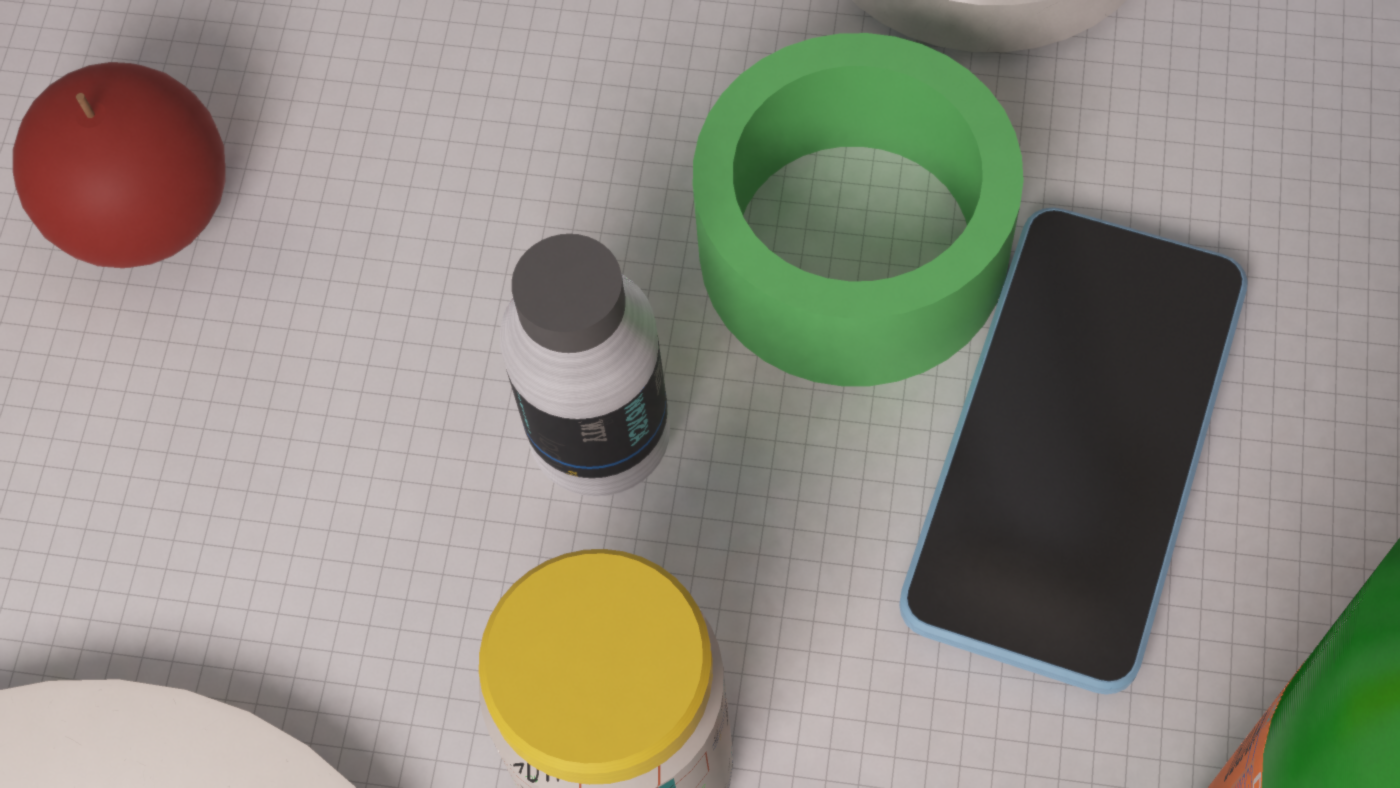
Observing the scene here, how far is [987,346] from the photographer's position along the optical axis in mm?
638

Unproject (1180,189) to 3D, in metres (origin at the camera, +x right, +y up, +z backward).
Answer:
(0.157, 0.067, -0.667)

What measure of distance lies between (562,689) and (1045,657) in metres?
0.168

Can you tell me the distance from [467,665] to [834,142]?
0.693ft

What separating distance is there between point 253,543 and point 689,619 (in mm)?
187

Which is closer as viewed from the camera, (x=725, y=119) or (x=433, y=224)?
(x=725, y=119)

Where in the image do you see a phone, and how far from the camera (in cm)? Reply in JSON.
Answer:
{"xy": [1076, 451], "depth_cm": 62.2}

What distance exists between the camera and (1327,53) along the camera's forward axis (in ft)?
2.252

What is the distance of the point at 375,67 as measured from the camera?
2.300 ft

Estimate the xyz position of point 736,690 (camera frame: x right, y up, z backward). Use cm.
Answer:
(1.1, -8.8, -60.4)

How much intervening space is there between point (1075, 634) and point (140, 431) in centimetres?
29.8

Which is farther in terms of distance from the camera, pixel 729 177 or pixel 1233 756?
pixel 729 177

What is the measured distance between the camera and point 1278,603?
1.993 feet

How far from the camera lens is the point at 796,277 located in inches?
23.85

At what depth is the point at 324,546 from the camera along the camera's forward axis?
0.628m

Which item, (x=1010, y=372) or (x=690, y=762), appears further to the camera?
(x=1010, y=372)

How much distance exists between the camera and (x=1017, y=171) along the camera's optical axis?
0.618 meters

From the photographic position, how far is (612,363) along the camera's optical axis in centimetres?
56.3
